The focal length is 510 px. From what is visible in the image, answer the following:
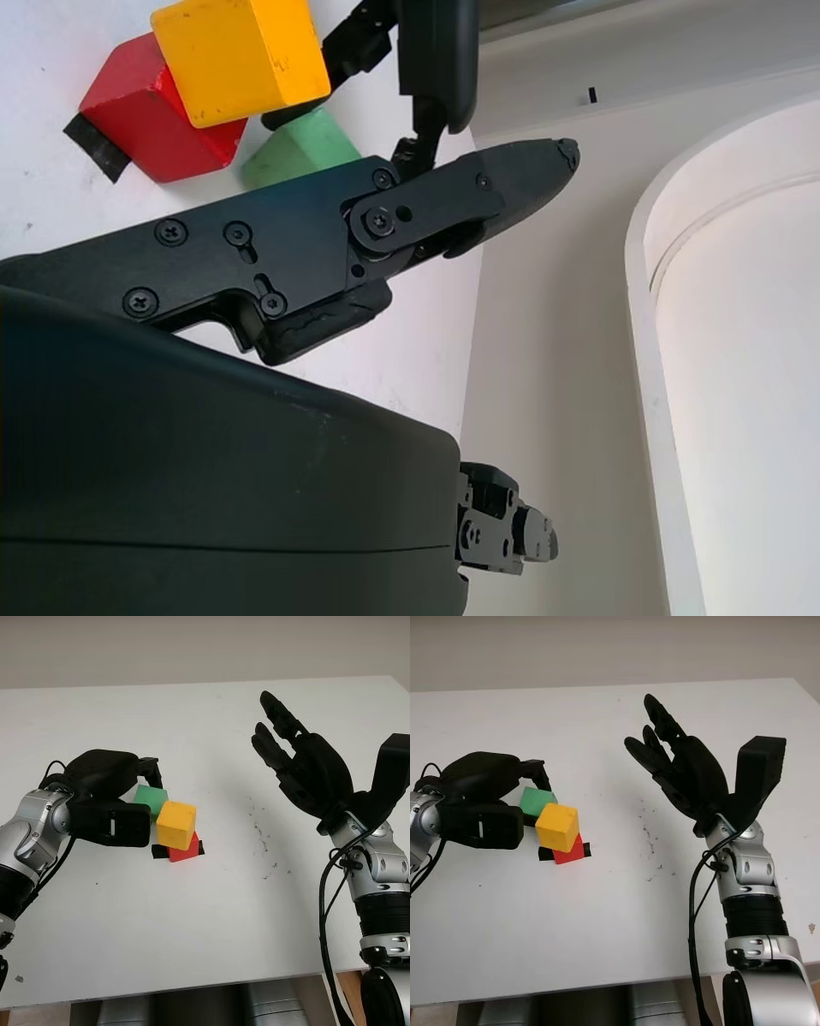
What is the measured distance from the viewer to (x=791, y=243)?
2.381 feet

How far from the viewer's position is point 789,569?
509mm

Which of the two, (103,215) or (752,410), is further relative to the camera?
(752,410)

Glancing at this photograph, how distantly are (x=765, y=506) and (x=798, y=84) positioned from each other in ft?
2.562

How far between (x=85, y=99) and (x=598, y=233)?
78.0 cm

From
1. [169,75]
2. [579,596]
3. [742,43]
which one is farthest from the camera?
[742,43]

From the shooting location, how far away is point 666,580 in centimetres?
43.6

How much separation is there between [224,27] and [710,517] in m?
0.641

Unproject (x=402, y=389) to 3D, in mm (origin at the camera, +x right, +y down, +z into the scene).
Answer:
(-20, 89, 560)

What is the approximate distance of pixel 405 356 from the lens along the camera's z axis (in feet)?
1.890

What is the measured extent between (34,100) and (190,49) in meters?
0.070

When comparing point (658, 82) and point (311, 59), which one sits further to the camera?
point (658, 82)

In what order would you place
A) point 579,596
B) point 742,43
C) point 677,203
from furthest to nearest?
point 742,43, point 677,203, point 579,596

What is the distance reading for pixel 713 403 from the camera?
0.630m

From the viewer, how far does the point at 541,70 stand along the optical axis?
1236 mm

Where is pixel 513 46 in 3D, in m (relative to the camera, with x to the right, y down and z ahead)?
(0.252, -0.714, 1.364)

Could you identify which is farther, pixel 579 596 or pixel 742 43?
pixel 742 43

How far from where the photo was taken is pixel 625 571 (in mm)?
559

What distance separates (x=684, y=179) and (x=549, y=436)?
1.446ft

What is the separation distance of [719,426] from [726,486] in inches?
2.92

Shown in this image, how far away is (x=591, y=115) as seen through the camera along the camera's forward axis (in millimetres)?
1056

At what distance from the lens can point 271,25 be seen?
0.668 ft

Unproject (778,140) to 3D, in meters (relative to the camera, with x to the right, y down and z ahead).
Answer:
(0.550, -0.260, 0.767)
